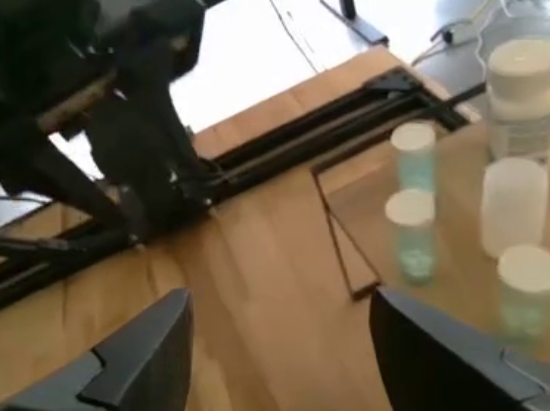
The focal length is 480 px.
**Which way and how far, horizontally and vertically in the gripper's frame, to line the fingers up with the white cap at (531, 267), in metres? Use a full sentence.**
The alignment correction needed for the white cap at (531, 267) in the tool frame is 0.124m to the right and 0.041m down.

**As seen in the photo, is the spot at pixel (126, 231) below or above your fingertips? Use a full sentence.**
The spot at pixel (126, 231) appears above the fingertips in the photo.

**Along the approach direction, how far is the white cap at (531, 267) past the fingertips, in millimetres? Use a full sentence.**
The forward offset of the white cap at (531, 267) from the gripper's fingertips along the tool axis is 105mm.

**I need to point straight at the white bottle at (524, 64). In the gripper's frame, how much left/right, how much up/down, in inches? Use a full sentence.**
To line the gripper up with the white bottle at (524, 64) in its own frame, it should move 6.2in to the right and 1.8in up.

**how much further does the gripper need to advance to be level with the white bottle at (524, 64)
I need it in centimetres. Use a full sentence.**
The forward offset of the white bottle at (524, 64) from the gripper's fingertips along the tool axis is 20.3cm.

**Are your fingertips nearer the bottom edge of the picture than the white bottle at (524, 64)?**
Yes.

